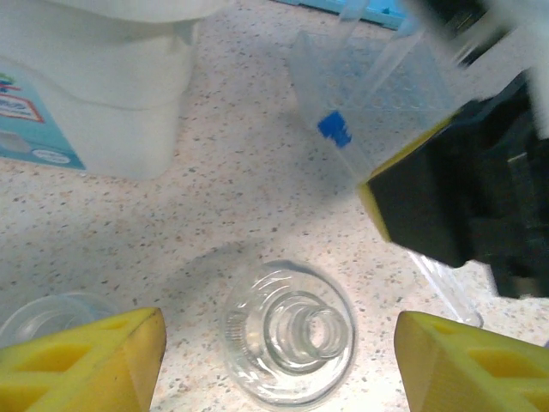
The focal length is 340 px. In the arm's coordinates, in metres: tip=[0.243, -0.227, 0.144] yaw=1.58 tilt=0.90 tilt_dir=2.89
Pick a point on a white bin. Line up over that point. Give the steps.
White bin: at (96, 72)
Going straight down, the gripper lands at: (215, 334)
Error right in the image ~ -0.063 m
Error up in the image ~ 0.080 m
Image right, in the arm's axes = (cos(yaw), sin(yaw)) = (cos(1.58), sin(1.58)) = (-0.009, 1.000)
Image up, in the arm's axes = (-sin(yaw), cos(yaw)) = (-1.000, -0.009)
Move = error right * image right + error up * image up = -0.063 * (-0.009, 1.000) + 0.080 * (-1.000, -0.009) = (-0.079, -0.064) m
Goal = tip + move = (0.243, -0.227) + (-0.079, -0.064) = (0.164, -0.291) m
Length of the move = sqrt((-0.079)**2 + (-0.064)**2) = 0.102 m
Lined up already (within 0.02 m)? 0.102 >= 0.02, so no
